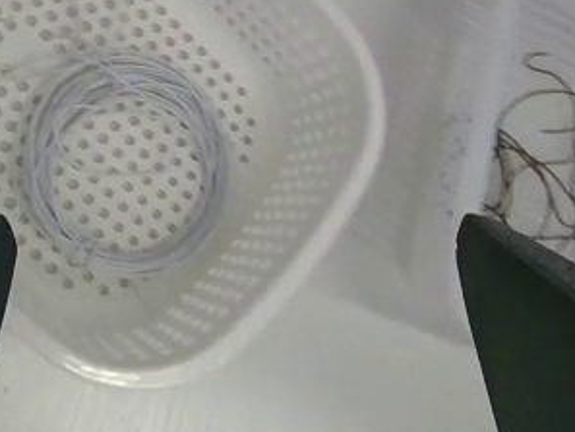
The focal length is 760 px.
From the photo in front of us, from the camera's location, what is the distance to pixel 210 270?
0.45 meters

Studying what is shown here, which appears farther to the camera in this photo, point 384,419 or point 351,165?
point 384,419

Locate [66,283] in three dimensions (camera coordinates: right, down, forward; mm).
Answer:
(-123, 37, 422)

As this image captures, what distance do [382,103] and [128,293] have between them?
0.589 feet

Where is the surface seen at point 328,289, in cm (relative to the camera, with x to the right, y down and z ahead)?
(2.5, 4.6, 49.5)

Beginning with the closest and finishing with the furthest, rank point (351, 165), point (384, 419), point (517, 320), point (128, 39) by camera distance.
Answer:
point (517, 320) < point (351, 165) < point (128, 39) < point (384, 419)

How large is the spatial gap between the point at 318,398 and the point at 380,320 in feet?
0.21

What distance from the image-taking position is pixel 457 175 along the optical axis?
428 millimetres

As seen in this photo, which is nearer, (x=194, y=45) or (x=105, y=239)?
(x=105, y=239)

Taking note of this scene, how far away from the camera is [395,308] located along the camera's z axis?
51.4 centimetres

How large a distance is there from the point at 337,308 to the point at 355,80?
0.15 metres

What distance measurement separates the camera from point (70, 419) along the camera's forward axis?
420 millimetres

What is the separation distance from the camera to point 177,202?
45.4 centimetres

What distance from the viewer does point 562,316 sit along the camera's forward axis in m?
0.11

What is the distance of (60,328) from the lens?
0.41 meters

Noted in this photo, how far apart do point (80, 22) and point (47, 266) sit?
145mm

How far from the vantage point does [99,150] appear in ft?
1.43

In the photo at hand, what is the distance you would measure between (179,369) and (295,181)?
0.468ft

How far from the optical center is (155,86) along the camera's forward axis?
0.45m

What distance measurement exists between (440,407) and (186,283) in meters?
0.20

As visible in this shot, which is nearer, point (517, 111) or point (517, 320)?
point (517, 320)

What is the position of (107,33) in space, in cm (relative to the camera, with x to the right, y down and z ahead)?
(-10.9, -11.0, 44.6)

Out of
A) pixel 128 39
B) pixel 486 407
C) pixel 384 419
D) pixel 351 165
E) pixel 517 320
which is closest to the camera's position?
pixel 517 320
